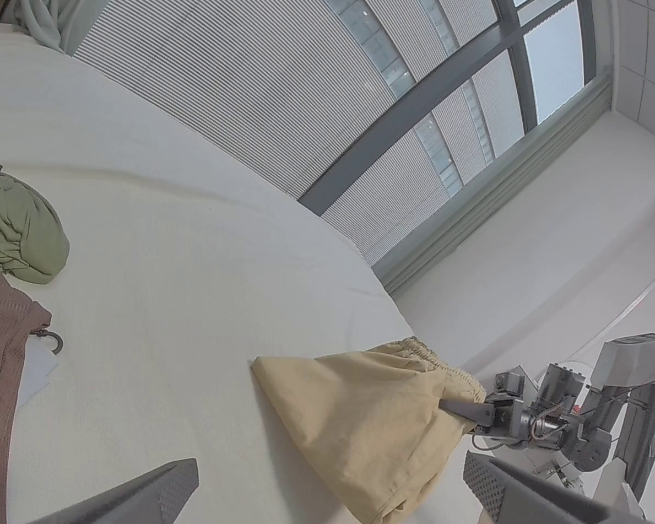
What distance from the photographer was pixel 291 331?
49.5 centimetres

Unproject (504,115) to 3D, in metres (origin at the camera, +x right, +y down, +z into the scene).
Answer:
(1.190, -1.051, 1.721)

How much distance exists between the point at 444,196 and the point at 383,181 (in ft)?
1.943

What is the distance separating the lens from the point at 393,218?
190.9 cm

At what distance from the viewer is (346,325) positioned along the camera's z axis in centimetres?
71.4

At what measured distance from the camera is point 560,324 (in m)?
2.081

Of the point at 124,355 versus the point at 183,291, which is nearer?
the point at 124,355

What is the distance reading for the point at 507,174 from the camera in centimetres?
183.3

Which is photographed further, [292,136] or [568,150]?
[568,150]

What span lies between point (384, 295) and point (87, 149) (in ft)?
4.180

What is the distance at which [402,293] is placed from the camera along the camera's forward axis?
7.598 ft

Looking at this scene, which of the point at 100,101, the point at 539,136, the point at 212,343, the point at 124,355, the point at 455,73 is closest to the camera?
the point at 124,355

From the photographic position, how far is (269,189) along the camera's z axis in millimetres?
1175

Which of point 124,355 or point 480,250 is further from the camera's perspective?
point 480,250

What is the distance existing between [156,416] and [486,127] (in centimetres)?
219.7

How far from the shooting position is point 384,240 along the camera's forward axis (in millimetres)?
2013

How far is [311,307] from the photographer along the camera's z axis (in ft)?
2.087

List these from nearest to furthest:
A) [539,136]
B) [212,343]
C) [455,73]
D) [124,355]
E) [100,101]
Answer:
1. [124,355]
2. [212,343]
3. [100,101]
4. [455,73]
5. [539,136]

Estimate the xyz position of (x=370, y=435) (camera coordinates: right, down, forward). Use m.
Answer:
(0.046, 0.178, 0.259)

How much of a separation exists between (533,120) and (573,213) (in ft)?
2.462

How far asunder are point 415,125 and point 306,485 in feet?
5.521

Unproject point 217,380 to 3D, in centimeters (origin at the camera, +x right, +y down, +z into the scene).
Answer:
(-12.8, 13.3, 29.7)

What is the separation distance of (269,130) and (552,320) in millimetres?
2657
